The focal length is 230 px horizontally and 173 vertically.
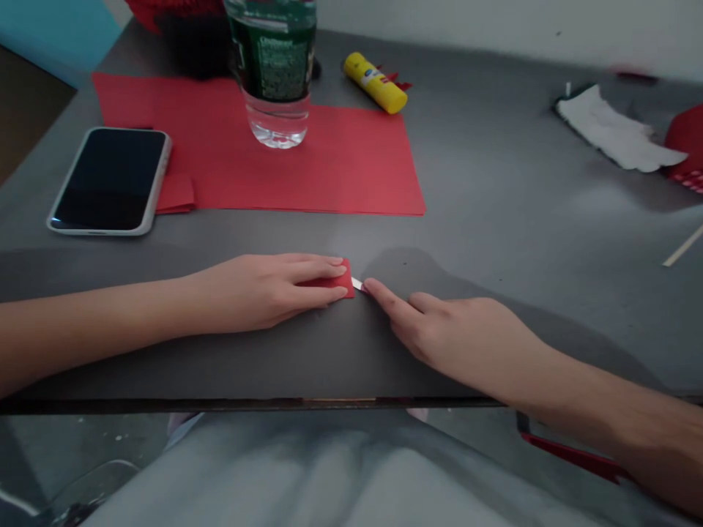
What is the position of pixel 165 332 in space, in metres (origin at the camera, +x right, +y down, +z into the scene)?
(-0.116, 0.057, 0.129)

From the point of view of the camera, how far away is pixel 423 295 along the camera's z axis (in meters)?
0.19

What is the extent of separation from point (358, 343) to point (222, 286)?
0.12 m

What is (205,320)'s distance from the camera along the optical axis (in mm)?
134

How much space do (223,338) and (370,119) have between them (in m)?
0.38

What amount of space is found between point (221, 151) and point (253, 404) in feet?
1.05

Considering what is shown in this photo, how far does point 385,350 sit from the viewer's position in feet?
0.65

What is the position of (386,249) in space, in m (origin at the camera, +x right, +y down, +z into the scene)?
(0.034, -0.018, 0.240)

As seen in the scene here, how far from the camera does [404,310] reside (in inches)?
7.02

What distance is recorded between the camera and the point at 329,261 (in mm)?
207

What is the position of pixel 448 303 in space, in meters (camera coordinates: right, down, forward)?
(0.065, 0.037, 0.167)

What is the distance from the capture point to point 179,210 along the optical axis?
19.9 centimetres

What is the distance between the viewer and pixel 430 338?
154 millimetres

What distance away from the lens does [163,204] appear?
0.640 feet

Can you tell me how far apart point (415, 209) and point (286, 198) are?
0.14 meters

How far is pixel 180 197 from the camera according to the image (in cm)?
20.1
